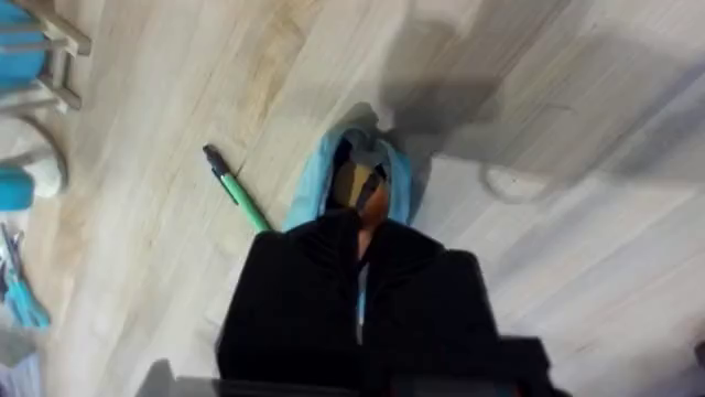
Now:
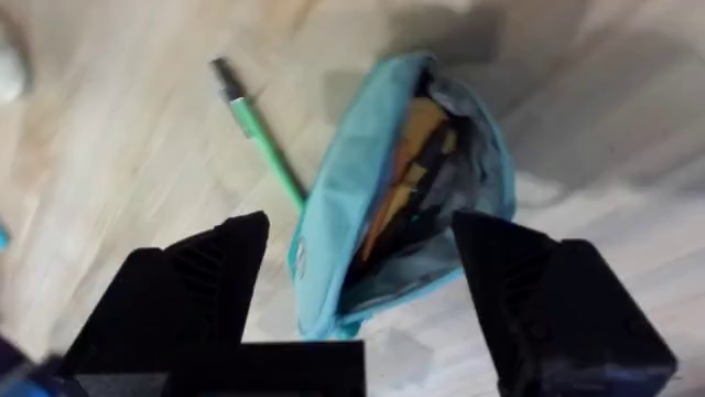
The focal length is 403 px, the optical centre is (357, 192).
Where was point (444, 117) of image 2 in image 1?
[372, 172]
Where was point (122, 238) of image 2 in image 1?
[143, 308]
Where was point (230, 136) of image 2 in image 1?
[223, 205]
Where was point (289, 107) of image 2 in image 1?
[265, 176]
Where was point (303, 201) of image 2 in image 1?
hidden
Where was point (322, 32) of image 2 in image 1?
[281, 115]
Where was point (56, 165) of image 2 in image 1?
[88, 247]
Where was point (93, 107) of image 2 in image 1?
[114, 195]
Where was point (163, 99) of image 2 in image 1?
[168, 182]
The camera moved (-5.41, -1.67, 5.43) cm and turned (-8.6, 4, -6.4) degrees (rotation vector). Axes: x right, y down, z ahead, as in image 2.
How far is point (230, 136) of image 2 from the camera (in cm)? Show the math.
In image 1: (223, 205)
Lens distortion: small
Corrected for the turn = (223, 205) rotated by (8.6, -4, 6.4) degrees = (192, 127)
Disparity in x = 192 - 230 = -38 px
Pixels from centre = 192 - 357 = -165 px
Depth = (focal length · move right - pixels from centre · move ahead) / disparity = (403 · (-5.41) - (-165) · 5.43) / (-38) = (-2180.23 - (-895.95)) / (-38) = -1284.28 / (-38) = 33.8 cm
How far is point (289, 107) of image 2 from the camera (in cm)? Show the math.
In image 1: (265, 176)
Lens distortion: small
Corrected for the turn = (265, 176) rotated by (8.6, -4, 6.4) degrees = (239, 102)
Disparity in x = 239 - 289 = -50 px
Pixels from centre = 239 - 357 = -118 px
Depth = (focal length · move right - pixels from centre · move ahead) / disparity = (403 · (-5.41) - (-118) · 5.43) / (-50) = (-2180.23 - (-640.74)) / (-50) = -1539.49 / (-50) = 30.8 cm
